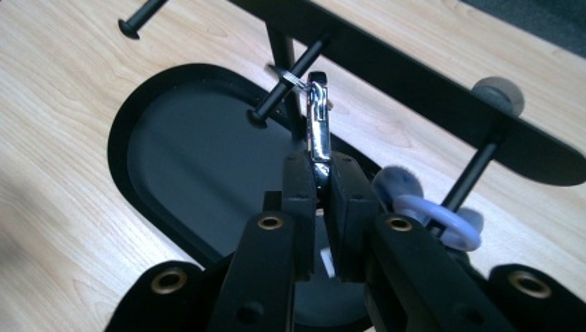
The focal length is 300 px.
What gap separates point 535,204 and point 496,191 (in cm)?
3.3

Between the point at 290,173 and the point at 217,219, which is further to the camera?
the point at 217,219

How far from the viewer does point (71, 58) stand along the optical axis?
0.337 m

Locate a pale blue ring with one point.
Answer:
[442,219]

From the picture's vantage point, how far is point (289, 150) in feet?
0.951

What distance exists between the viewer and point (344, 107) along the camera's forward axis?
302 mm

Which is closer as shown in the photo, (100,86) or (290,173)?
(290,173)

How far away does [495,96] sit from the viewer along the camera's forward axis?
0.289m

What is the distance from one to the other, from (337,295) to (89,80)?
0.340m

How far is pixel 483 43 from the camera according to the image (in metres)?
0.309

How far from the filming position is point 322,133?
9.5cm

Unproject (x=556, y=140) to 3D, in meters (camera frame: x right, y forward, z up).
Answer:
(0.072, 0.081, 0.007)

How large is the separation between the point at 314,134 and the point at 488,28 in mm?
325

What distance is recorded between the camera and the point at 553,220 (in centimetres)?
26.0

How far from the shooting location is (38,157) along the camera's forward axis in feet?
1.016

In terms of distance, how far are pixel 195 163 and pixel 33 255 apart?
0.175 meters

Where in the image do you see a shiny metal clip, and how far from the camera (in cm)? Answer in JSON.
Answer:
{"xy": [318, 127], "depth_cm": 9.4}

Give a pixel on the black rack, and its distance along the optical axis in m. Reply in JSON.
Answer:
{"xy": [413, 76], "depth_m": 0.097}

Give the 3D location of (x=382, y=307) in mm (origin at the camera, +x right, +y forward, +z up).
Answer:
(20, 68, -32)

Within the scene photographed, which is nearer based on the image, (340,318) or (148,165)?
(340,318)
